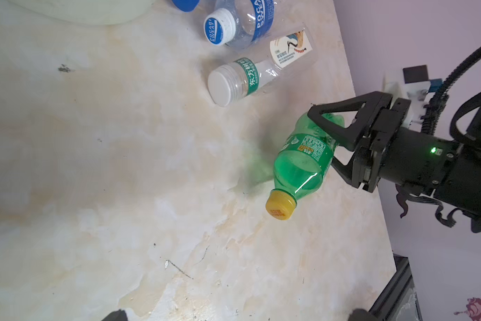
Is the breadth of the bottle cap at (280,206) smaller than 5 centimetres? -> yes
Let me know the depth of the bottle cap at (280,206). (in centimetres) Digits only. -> 26.5
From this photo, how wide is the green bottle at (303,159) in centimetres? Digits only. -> 5.9
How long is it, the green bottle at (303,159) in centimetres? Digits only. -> 11.4
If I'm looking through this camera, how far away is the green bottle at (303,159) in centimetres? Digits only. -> 27.0
